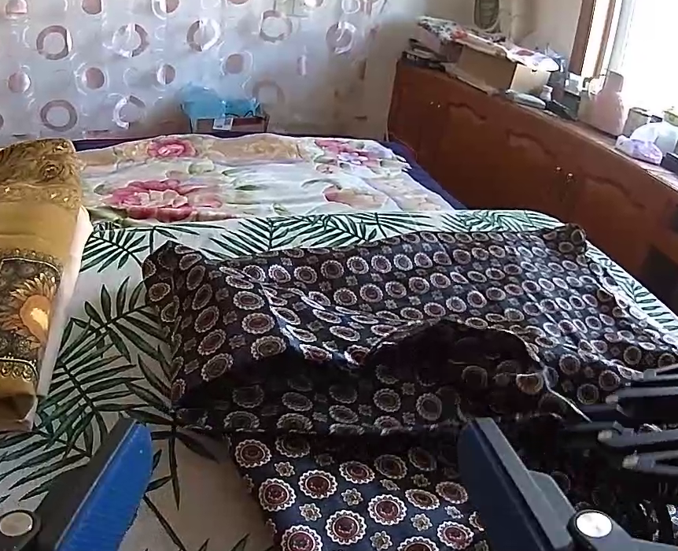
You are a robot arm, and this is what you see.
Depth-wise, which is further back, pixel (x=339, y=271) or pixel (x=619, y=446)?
pixel (x=339, y=271)
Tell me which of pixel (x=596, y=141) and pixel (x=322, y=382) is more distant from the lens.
pixel (x=596, y=141)
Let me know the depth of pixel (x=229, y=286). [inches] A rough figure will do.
~10 inches
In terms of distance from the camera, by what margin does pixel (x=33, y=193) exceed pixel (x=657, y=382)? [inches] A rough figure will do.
~3 inches
